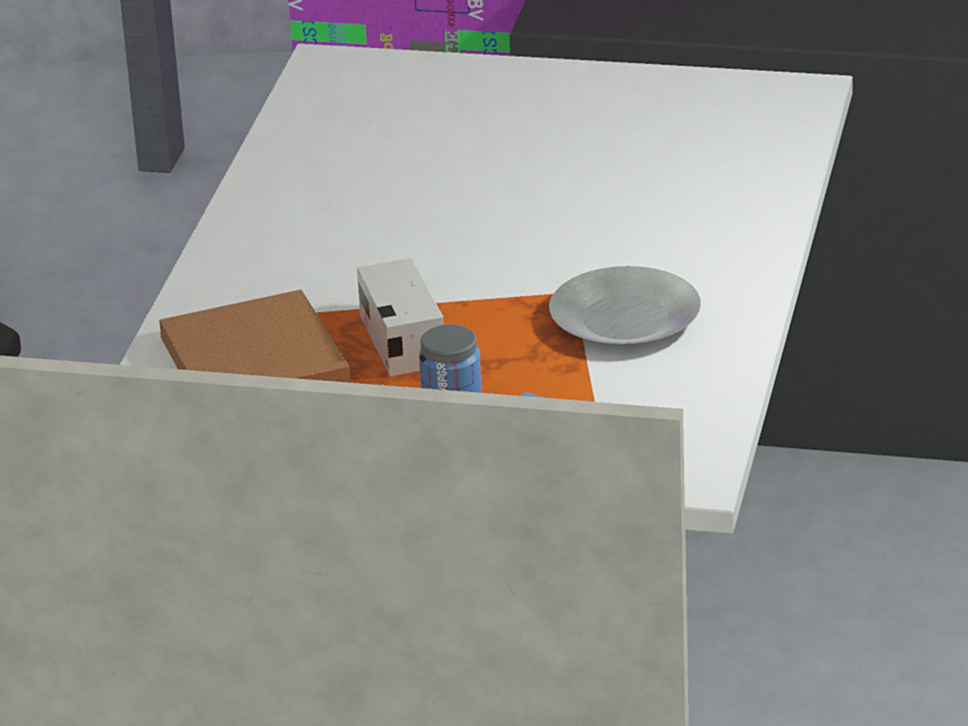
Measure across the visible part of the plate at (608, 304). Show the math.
Physical size ~ 17.2 cm
Endpoints: (549, 304), (700, 304)
Apparent size = 700 - 549 = 151 px
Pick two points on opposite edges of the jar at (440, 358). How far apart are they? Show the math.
Physical size ~ 6.6 cm
Endpoints: (419, 358), (479, 358)
Apparent size = 479 - 419 = 60 px
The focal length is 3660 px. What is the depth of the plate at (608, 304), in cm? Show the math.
Depth = focal length * physical size / apparent size = 3660 * 17.2 / 151 = 416.9 cm
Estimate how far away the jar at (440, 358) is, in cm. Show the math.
Depth = focal length * physical size / apparent size = 3660 * 6.6 / 60 = 402.6 cm
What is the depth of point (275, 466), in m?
3.472
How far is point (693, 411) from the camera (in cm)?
400.7
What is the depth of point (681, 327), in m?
4.117
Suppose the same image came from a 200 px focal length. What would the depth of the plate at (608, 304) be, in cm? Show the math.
Depth = focal length * physical size / apparent size = 200 * 17.2 / 151 = 22.8 cm
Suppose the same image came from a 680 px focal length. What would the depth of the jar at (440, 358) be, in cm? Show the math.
Depth = focal length * physical size / apparent size = 680 * 6.6 / 60 = 74.8 cm
